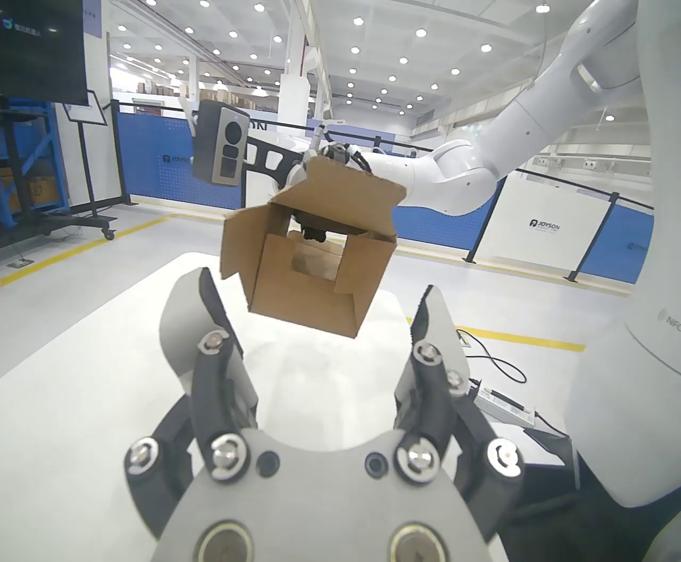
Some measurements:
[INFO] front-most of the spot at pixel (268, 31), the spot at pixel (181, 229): spot at pixel (181, 229)
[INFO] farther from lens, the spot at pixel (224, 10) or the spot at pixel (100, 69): spot at pixel (224, 10)
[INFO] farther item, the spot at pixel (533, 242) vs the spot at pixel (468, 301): spot at pixel (533, 242)
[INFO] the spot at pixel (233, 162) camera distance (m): 0.23
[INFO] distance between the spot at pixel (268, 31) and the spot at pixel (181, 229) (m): 3.98
